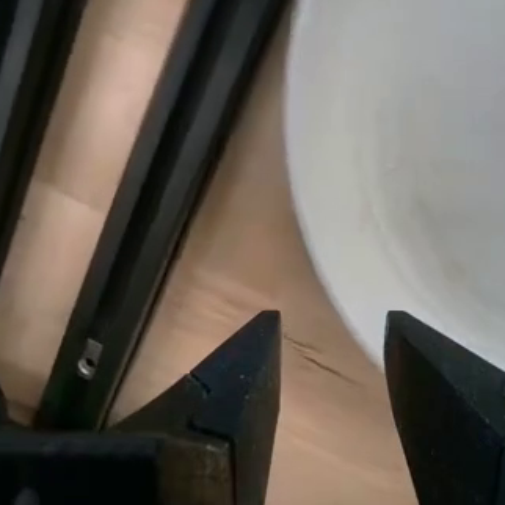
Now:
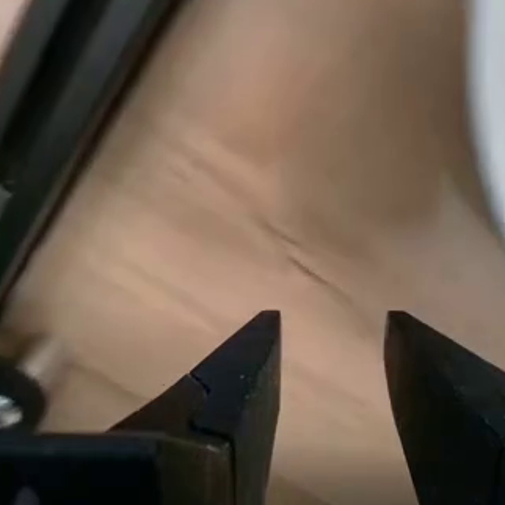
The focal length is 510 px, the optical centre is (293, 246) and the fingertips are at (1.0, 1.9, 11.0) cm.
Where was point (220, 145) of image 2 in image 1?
[243, 286]
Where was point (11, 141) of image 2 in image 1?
[103, 308]
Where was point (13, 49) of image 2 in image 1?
[101, 239]
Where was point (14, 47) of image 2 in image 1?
[102, 238]
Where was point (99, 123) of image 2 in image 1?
[159, 283]
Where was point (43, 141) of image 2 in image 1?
[124, 301]
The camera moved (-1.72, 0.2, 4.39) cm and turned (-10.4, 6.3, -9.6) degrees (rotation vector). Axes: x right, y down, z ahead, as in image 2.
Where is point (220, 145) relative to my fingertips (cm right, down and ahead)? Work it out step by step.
Same point in image 1: (243, 286)
Lens distortion: small
Corrected for the turn = (243, 286) rotated by (10.4, -6.3, 9.6) degrees = (187, 179)
Disparity in y = 179 − 145 = 34 px
Pixels from centre = 179 − 246 = -67 px
Depth = (focal length × move down − pixels from centre × move ahead) ÷ disparity = (510 × 0.2 − (-67) × 4.39) ÷ 34 = (102 − (-294.13)) ÷ 34 = 396.13 ÷ 34 = 11.7 cm
Right of the camera = (x − centre x) × depth ÷ focal length = (220 − 293) × 11.7 ÷ 510 = -1.7 cm
Down from the camera = (y − centre y) × depth ÷ focal length = (145 − 246) × 11.7 ÷ 510 = -2.3 cm
From the fingertips = (right, down, depth) − fingertips = (-1.7, -2.3, 11.7) − (1.0, 1.9, 11.0) = (-2.7, -4.2, 0.7) cm
Would closing now pinch that exact spot? no
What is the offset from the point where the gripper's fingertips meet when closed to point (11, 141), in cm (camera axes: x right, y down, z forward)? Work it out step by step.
Same point in image 1: (103, 308)
Lens distortion: small
Corrected for the turn = (103, 308) rotated by (10.4, -6.3, 9.6) degrees = (36, 177)
Disparity in y = 177 − 141 = 36 px
Pixels from centre = 177 − 246 = -69 px
Depth = (focal length × move down − pixels from centre × move ahead) ÷ disparity = (510 × 0.2 − (-69) × 4.39) ÷ 36 = (102 − (-302.91)) ÷ 36 = 404.91 ÷ 36 = 11.2 cm
Right of the camera = (x − centre x) × depth ÷ focal length = (11 − 293) × 11.2 ÷ 510 = -6.2 cm
Down from the camera = (y − centre y) × depth ÷ focal length = (141 − 246) × 11.2 ÷ 510 = -2.3 cm
From the fingertips = (right, down, depth) − fingertips = (-6.2, -2.3, 11.2) − (1.0, 1.9, 11.0) = (-7.2, -4.2, 0.2) cm
Would closing now pinch that exact spot? no
